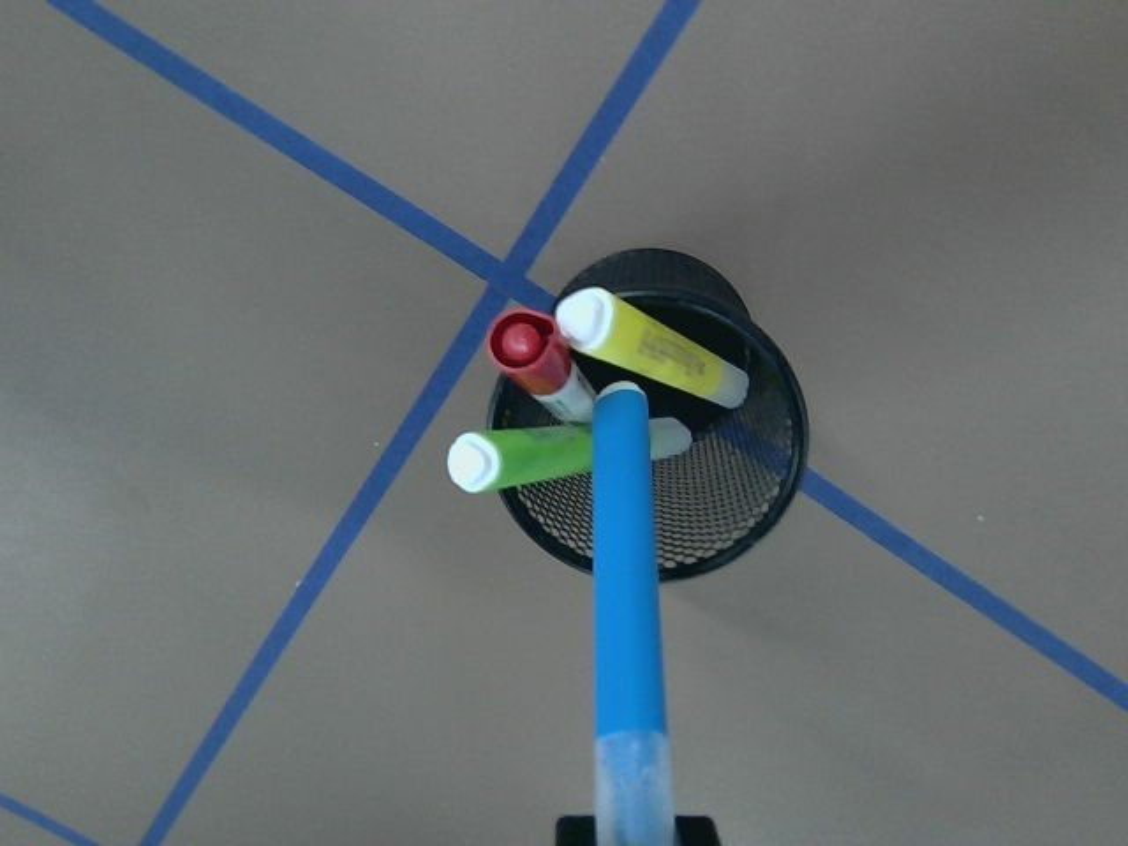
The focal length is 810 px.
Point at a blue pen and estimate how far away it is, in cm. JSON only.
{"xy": [631, 741], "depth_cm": 14.8}
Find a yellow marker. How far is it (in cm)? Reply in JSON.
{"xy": [605, 326], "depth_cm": 19.2}
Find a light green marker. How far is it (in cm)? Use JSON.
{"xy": [496, 459], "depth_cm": 20.3}
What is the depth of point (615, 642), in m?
0.162
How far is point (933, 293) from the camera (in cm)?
29.6
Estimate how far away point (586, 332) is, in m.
0.192
